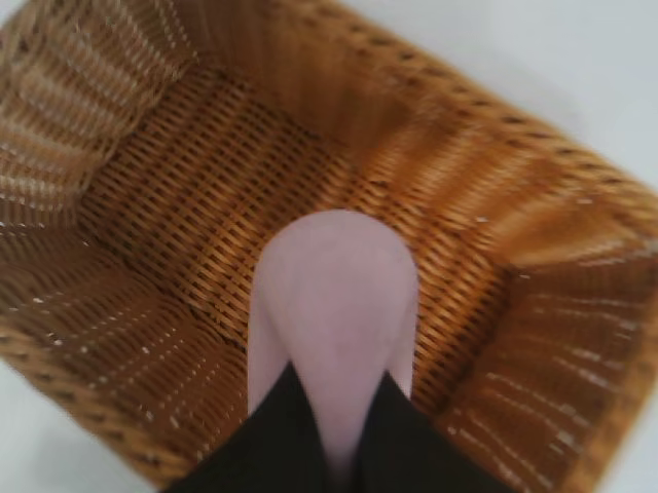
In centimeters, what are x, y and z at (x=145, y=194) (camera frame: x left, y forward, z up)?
(9.4, 26.5, 2.0)

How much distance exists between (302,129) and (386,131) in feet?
0.180

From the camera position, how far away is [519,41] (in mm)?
281

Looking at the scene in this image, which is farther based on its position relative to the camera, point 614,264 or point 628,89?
point 628,89

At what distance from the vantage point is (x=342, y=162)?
26.8cm

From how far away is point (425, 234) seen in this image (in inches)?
10.33

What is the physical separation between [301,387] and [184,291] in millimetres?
181

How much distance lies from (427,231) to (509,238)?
39 mm

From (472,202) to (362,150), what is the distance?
0.192 feet

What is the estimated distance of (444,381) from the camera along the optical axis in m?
0.253

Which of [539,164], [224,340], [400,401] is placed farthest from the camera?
[224,340]

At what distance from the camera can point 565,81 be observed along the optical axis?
0.915 ft

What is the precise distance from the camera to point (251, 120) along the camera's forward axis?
0.887 feet

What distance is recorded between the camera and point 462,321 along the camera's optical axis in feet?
0.844

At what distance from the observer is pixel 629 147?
0.276 m

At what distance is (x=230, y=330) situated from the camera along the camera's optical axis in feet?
0.839

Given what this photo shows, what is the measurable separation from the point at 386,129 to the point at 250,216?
8.1 centimetres

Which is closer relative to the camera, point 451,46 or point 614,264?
point 614,264

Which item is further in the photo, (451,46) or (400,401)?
(451,46)

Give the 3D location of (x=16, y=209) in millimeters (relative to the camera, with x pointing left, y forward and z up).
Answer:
(138, 234, 11)

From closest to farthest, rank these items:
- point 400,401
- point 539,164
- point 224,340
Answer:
1. point 400,401
2. point 539,164
3. point 224,340

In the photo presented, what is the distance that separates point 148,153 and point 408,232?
0.137 meters

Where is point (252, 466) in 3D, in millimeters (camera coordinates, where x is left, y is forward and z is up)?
(10, 69, -30)
